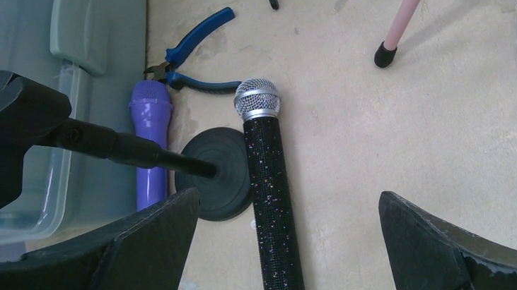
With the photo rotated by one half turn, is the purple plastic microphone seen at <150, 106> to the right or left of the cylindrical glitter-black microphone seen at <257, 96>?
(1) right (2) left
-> 1
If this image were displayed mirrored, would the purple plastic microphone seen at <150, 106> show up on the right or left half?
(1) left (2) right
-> 2
